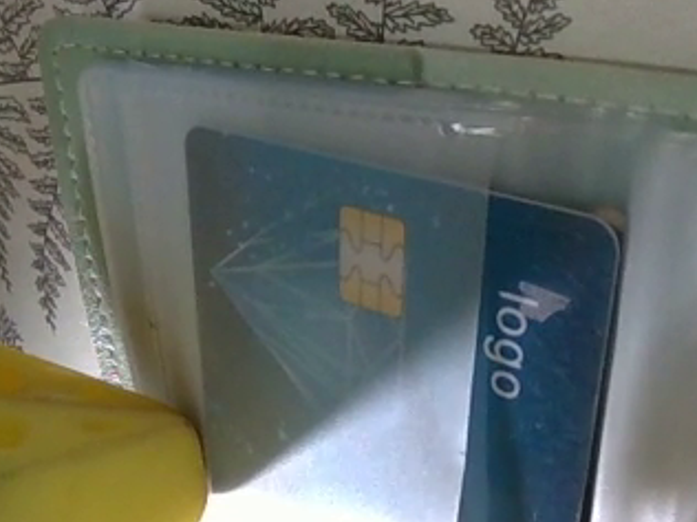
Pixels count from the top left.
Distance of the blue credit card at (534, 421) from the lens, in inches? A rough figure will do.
4 inches.
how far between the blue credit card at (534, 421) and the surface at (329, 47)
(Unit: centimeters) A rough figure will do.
5 centimeters.
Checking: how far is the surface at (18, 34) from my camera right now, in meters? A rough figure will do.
0.14 meters.
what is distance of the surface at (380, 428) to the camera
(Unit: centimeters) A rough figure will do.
10 centimeters.
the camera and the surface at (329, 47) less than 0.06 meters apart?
No.
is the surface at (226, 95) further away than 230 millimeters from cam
No.
